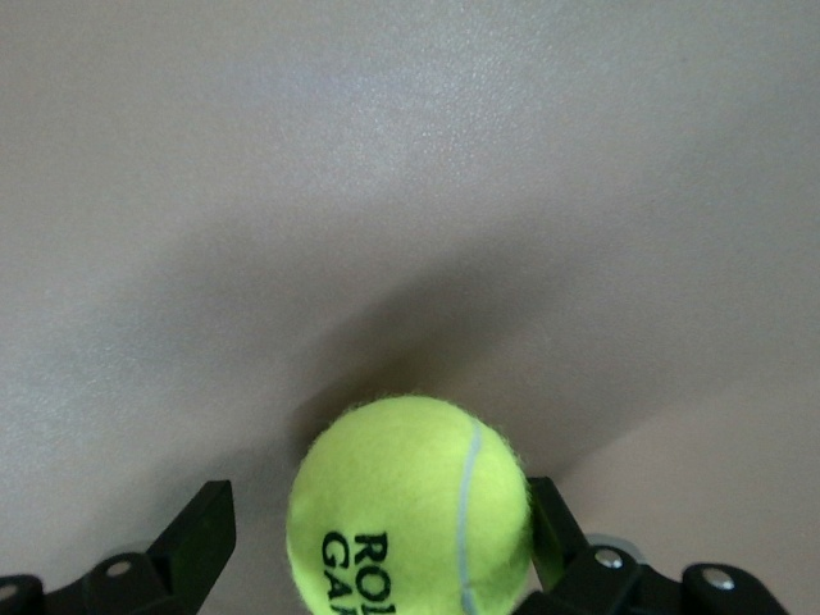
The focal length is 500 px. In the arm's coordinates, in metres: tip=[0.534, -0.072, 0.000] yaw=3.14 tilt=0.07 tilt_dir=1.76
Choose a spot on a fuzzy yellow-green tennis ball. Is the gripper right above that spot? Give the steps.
Fuzzy yellow-green tennis ball: pixel (408, 511)
Spot straight below the gripper: (380, 490)
Error right in the image ≈ 0.009 m
Error up in the image ≈ 0.021 m, ignoring height (the point only appears below the landing spot because of the viewpoint)
Image right, in the arm's axes = (cos(yaw), sin(yaw)) = (cos(3.14), sin(3.14)) = (-1.000, 0.002)
Image up, in the arm's axes = (-sin(yaw), cos(yaw)) = (-0.002, -1.000)
Move = error right * image right + error up * image up = 0.009 * (-1.000, 0.002) + 0.021 * (-0.002, -1.000) = (-0.009, -0.021) m
New position = tip + move = (0.534, -0.072) + (-0.009, -0.021) = (0.525, -0.093) m
Distance to move = sqrt((-0.009)^2 + (-0.021)^2) = 0.023 m
Lined up (within 0.02 m)? 0.023 >= 0.02, so no
